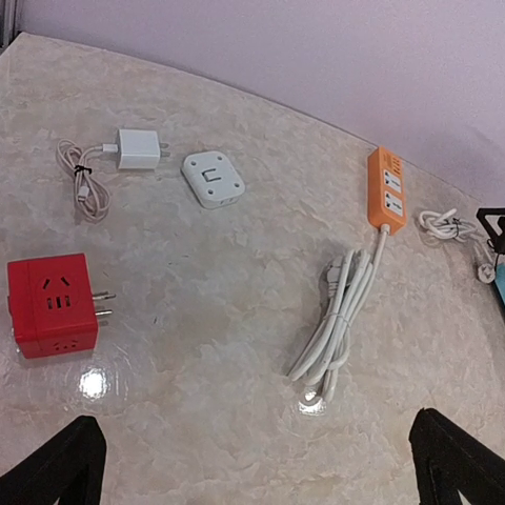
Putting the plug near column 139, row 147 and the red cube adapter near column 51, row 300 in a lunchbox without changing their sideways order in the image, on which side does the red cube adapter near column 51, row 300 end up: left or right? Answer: left
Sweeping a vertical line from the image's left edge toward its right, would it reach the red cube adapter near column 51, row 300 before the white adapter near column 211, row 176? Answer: yes
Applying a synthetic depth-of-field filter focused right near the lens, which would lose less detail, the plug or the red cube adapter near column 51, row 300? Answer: the red cube adapter
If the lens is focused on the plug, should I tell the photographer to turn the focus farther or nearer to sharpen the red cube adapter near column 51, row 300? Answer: nearer
